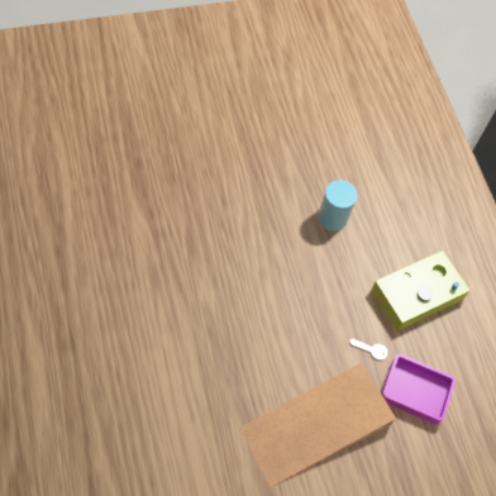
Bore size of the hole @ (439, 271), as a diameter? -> 1.9 cm
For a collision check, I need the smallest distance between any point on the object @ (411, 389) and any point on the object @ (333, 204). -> 19.1 cm
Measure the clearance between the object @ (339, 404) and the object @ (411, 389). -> 0.6 cm
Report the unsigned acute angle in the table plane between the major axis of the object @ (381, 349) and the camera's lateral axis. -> 12 deg
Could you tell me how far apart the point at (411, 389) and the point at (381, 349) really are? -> 6.0 cm
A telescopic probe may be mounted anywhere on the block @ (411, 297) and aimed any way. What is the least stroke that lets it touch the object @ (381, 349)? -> 3.1 cm
